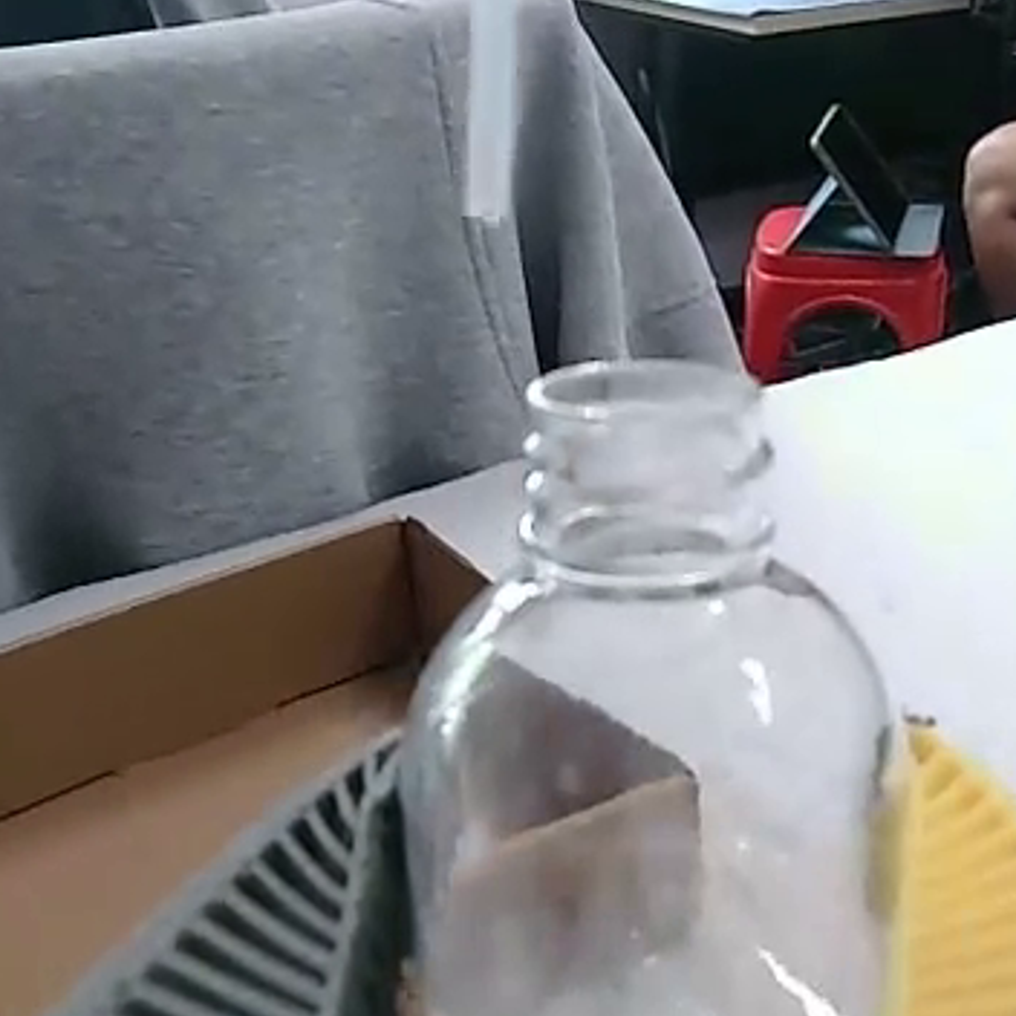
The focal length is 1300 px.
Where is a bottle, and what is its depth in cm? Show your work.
Location: (653, 780)
Opposite edges: (402, 774), (899, 774)
Size in the image = 899 − 402 = 497 px
Physical size ≈ 4.1 cm
Distance from the camera = focal length × physical size / size in the image = 1300 × 4.1 / 497 = 10.7 cm
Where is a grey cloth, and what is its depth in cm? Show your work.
Location: (36, 321)
Opposite edges: (58, 48), (207, 548)
Size in the image = √((207 − 58)² + (548 − 48)²) = 522 px
Physical size ≈ 18.9 cm
Distance from the camera = focal length × physical size / size in the image = 1300 × 18.9 / 522 = 47.1 cm
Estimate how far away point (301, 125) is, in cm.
46.1
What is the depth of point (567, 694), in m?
0.102
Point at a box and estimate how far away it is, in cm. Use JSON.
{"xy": [67, 769], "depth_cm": 39.2}
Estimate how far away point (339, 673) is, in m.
0.429
